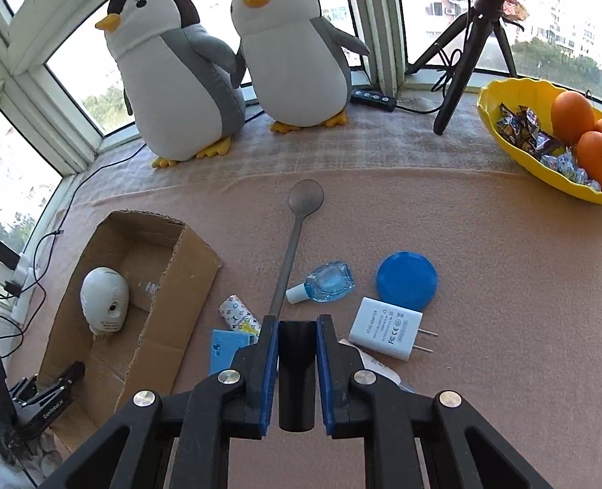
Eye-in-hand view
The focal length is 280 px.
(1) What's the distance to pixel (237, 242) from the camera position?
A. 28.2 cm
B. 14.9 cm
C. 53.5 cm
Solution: A.
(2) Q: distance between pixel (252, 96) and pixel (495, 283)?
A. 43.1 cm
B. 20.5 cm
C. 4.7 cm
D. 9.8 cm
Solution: A.
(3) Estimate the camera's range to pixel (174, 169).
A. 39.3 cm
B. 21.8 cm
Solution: A.
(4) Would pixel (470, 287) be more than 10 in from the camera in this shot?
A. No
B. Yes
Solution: A.
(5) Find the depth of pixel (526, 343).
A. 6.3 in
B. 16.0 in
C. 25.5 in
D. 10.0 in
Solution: A.
